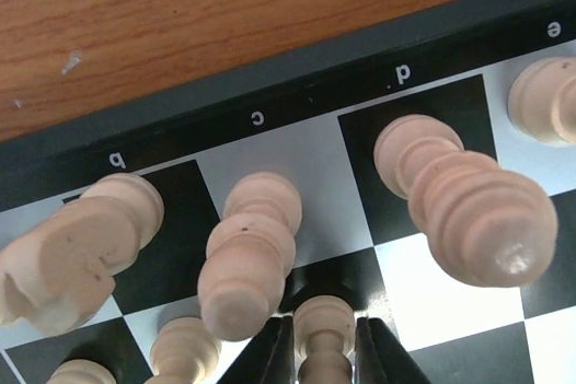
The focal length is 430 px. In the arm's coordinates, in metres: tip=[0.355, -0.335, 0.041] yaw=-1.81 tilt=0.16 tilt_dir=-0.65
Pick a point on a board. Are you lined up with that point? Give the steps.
Board: at (562, 361)
Where the gripper would land: (326, 343)
Offset right in the picture ≈ 0.062 m
Offset up in the picture ≈ -0.016 m
Picture right, in the arm's axes = (cos(yaw), sin(yaw)) = (cos(-1.81), sin(-1.81)) = (-0.237, -0.972)
Picture up, in the arm's axes = (-sin(yaw), cos(yaw)) = (0.972, -0.237)
Move = offset right · picture right + offset up · picture up = 0.062 · (-0.237, -0.972) + (-0.016) · (0.972, -0.237) = (-0.030, -0.056) m
New position = tip + move = (0.355, -0.335) + (-0.030, -0.056) = (0.325, -0.391) m
Length of the move = √((-0.030)² + (-0.056)²) = 0.064 m
Lined up (within 0.02 m)? 0.064 ≥ 0.02, so no
